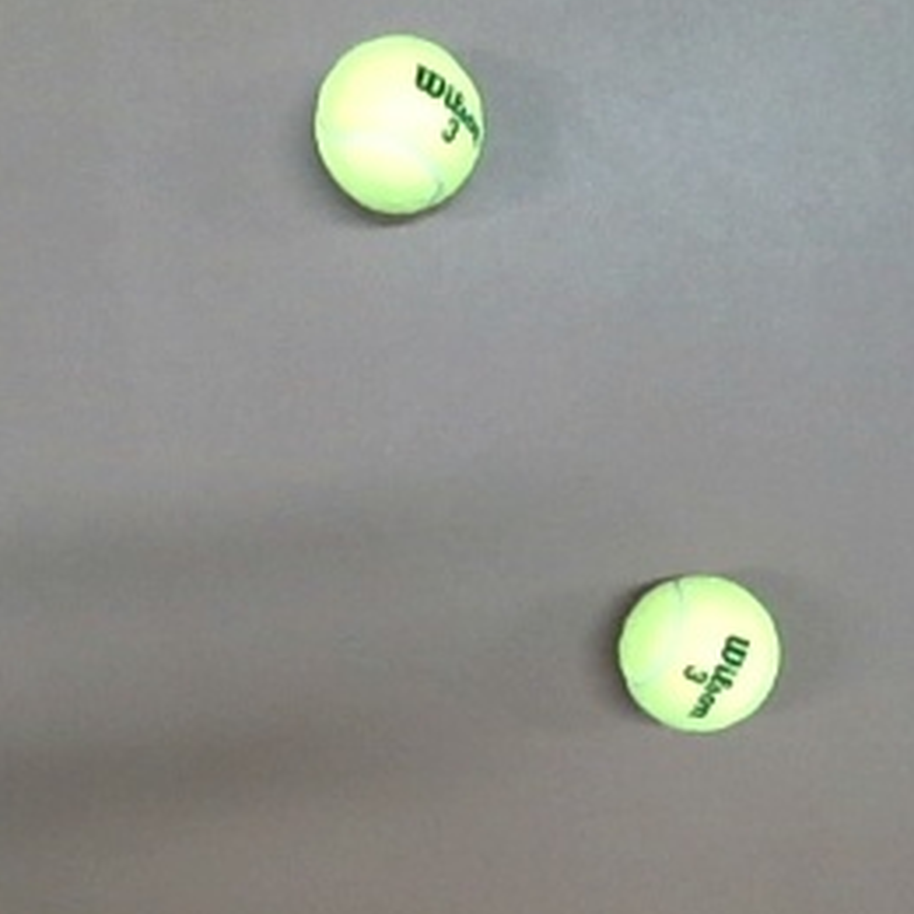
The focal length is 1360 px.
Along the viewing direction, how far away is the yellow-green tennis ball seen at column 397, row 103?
52.1 centimeters
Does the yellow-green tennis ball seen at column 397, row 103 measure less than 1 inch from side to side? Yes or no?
no
